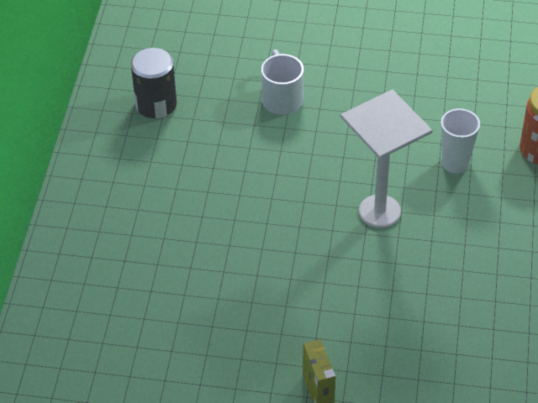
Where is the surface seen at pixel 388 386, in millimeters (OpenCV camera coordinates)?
(182, 282, 2242)

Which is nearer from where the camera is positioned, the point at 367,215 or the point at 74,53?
the point at 367,215

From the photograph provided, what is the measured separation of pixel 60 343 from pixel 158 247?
0.24m

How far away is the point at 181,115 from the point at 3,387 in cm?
62.2

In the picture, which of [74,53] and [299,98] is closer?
[299,98]

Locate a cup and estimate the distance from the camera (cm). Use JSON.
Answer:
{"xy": [458, 138], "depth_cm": 243.9}

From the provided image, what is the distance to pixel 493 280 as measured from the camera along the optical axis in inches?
93.28

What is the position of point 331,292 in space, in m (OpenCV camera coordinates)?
(0.100, 0.146, 2.358)

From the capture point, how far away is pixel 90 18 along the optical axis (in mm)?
3865

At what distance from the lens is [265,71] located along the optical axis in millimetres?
2604

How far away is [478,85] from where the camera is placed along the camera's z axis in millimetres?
2654

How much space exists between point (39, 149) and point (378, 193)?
4.517 ft

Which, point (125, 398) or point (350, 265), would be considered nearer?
point (125, 398)

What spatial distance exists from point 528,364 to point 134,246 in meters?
0.67

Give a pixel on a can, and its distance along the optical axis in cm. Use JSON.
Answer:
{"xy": [154, 83], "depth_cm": 253.7}

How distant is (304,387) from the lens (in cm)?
224.3

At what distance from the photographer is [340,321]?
2.32 meters

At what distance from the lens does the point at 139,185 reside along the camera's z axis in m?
2.51

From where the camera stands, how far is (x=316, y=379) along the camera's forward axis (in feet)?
7.06
